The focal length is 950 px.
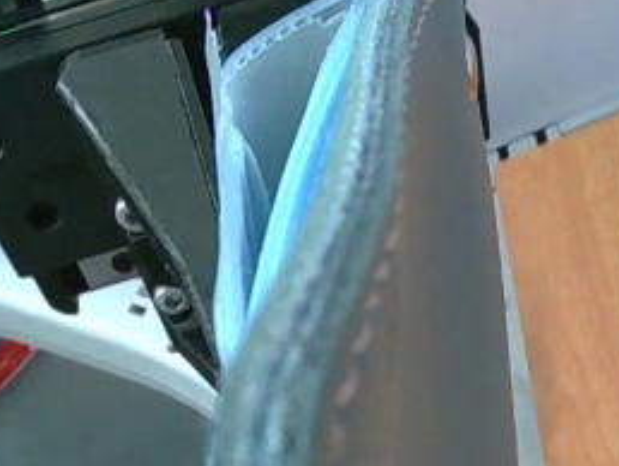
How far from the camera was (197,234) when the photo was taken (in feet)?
0.456

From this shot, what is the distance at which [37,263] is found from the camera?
196 millimetres

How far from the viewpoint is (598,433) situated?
503mm

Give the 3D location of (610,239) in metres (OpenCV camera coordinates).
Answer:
(0.188, 0.004, 0.586)

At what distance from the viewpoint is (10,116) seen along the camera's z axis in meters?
0.169

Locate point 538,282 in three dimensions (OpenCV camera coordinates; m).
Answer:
(0.145, 0.031, 0.594)

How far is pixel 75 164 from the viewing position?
178mm

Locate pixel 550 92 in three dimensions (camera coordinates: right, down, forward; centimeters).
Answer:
(18.2, -10.4, 72.3)

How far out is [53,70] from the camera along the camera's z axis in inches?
6.46

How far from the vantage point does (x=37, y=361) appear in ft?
2.716

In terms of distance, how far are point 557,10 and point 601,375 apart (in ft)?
0.914

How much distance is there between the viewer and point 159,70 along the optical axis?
0.509ft

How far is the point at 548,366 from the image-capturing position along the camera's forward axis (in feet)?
1.801
